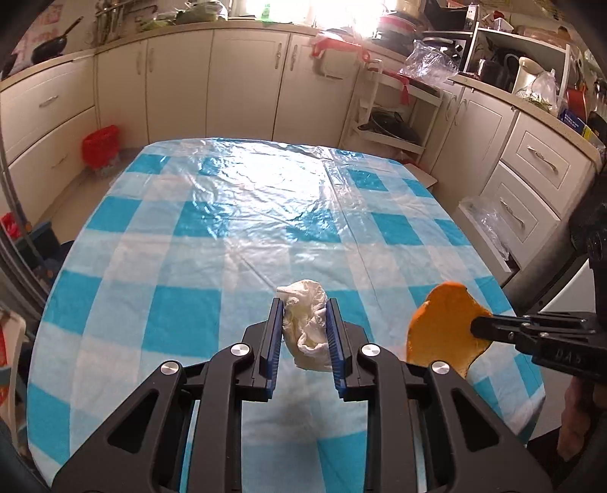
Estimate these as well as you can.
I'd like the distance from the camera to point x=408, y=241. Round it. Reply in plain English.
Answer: Somewhere near 25 cm.
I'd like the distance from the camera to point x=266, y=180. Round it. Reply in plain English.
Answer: Somewhere near 28 cm.
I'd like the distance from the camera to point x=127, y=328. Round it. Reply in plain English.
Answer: Somewhere near 12 cm.
